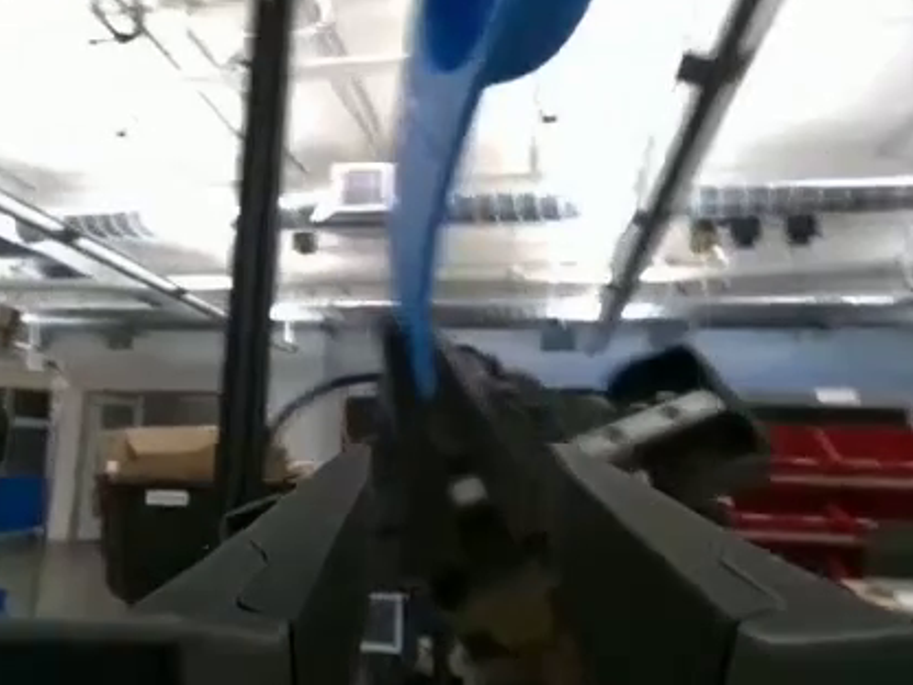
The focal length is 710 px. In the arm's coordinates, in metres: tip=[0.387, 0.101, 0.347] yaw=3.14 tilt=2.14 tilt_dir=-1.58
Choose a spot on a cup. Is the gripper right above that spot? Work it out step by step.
Cup: at (505, 7)
Going straight down, the gripper lands at: (455, 472)
Offset right in the image ≈ 0.009 m
Offset up in the image ≈ -0.004 m
Image right, in the arm's axes = (cos(yaw), sin(yaw)) = (cos(3.14), sin(3.14)) = (-1.000, 0.002)
Image up, in the arm's axes = (-sin(yaw), cos(yaw)) = (-0.002, -1.000)
Move = offset right · image right + offset up · image up = 0.009 · (-1.000, 0.002) + (-0.004) · (-0.002, -1.000) = (-0.009, 0.004) m
Target = tip + move = (0.387, 0.101) + (-0.009, 0.004) = (0.378, 0.105) m
Distance to move = √((-0.009)² + 0.004²) = 0.010 m
Lined up (within 0.02 m)? 0.010 < 0.02, so yes
